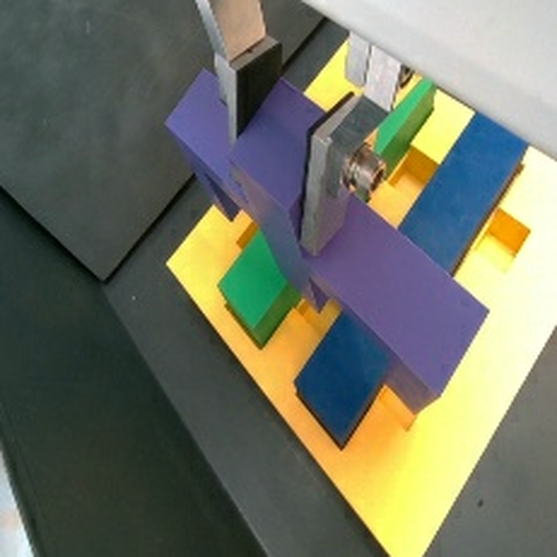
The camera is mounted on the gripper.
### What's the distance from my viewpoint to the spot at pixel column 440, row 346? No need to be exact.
155 millimeters

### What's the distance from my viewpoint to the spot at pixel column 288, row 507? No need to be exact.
279 millimeters

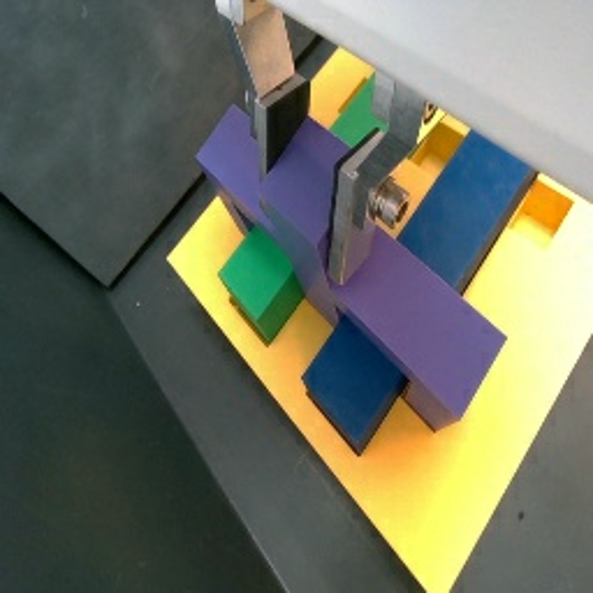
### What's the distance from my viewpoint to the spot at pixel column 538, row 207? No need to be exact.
231 millimeters

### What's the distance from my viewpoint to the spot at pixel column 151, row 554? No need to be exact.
180 millimeters

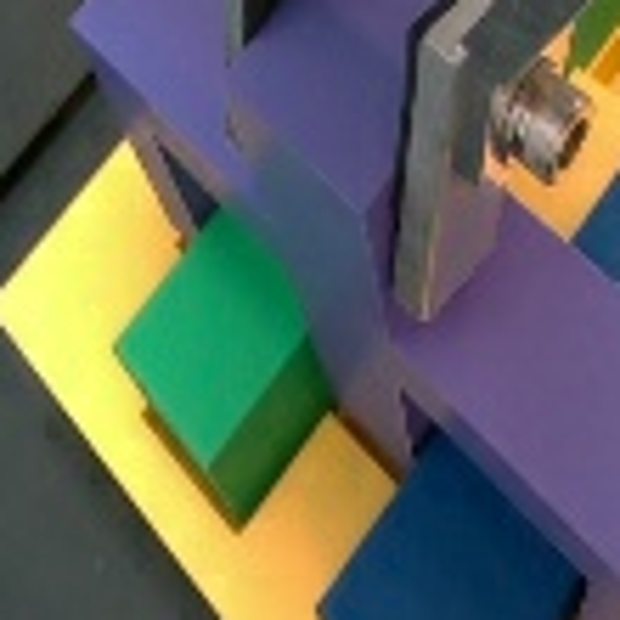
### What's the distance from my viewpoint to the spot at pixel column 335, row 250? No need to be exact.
163 millimeters

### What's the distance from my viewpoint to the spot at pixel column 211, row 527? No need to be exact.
221 millimeters

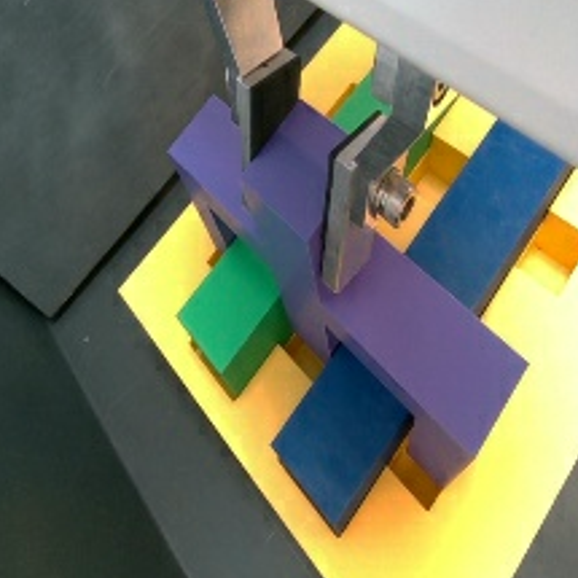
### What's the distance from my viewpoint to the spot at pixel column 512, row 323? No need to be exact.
207 millimeters

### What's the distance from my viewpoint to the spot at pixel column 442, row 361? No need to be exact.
152 millimeters

